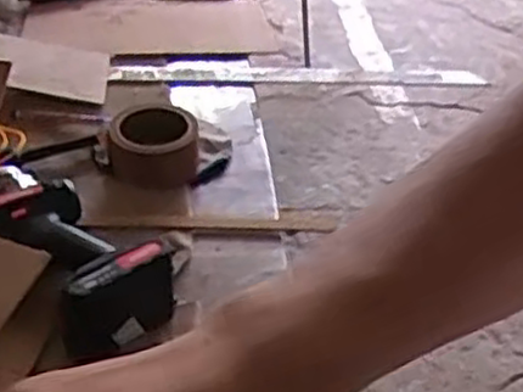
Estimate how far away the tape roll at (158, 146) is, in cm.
95.0
